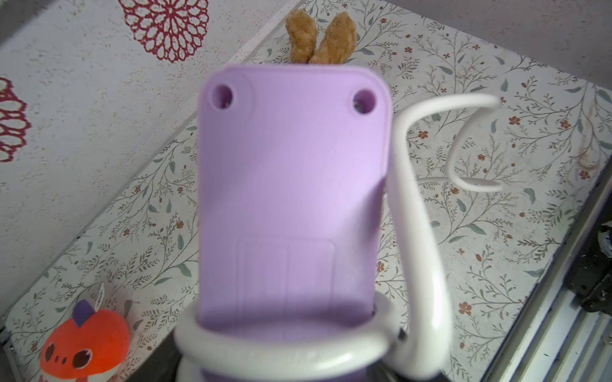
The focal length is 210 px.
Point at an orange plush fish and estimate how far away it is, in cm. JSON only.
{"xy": [83, 354], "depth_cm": 31.4}
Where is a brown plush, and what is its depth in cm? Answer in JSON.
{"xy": [338, 43], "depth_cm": 37.8}
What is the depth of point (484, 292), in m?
0.329
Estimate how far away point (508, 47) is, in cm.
43.7
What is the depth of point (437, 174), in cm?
38.9
